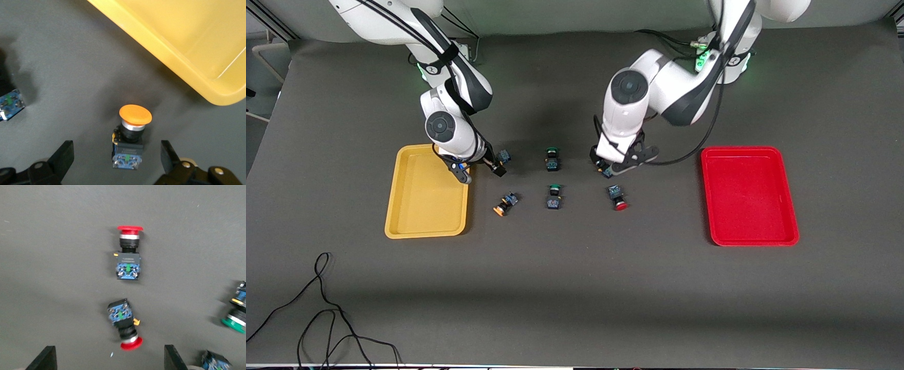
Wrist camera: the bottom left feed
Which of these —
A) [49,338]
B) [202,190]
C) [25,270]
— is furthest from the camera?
[49,338]

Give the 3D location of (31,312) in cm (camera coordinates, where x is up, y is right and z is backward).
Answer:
(-6.1, -16.1, -32.0)

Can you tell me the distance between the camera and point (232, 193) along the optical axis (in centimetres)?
28.0

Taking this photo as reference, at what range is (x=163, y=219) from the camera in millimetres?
288

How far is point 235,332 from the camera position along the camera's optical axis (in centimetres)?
31.6

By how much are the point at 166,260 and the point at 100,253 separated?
4.24 inches

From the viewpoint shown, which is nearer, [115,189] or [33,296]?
[115,189]

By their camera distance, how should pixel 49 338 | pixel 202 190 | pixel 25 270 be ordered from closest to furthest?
pixel 202 190 < pixel 25 270 < pixel 49 338

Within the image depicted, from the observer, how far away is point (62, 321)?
321 millimetres

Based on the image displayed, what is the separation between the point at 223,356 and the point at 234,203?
0.256m

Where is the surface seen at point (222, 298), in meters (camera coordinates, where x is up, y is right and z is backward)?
(-0.035, 0.166, -0.306)

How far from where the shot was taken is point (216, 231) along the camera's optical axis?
0.948ft

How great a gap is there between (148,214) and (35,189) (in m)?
0.176

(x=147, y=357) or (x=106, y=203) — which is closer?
(x=106, y=203)

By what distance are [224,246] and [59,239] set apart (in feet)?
0.857

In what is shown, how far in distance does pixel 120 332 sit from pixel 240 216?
0.259m

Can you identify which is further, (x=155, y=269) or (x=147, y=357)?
(x=147, y=357)

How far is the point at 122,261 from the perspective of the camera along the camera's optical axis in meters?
0.271

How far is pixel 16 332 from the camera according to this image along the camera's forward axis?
327mm

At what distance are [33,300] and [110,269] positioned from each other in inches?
5.76

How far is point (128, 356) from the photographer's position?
12.98 inches

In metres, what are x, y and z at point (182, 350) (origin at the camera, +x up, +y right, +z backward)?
(-0.131, 0.107, -0.324)

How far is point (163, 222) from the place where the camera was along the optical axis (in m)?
0.289
